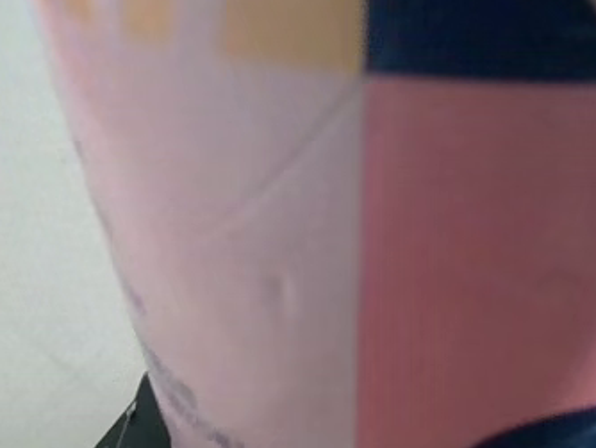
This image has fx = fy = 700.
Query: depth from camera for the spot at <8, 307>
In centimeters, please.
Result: 13.3
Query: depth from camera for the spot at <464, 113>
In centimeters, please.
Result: 3.5
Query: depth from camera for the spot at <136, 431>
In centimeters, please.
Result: 6.8
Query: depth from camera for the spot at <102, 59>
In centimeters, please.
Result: 4.3
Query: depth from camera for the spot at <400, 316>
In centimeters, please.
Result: 4.0
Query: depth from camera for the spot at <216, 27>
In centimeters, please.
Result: 3.8
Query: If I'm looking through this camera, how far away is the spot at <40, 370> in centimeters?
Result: 12.6
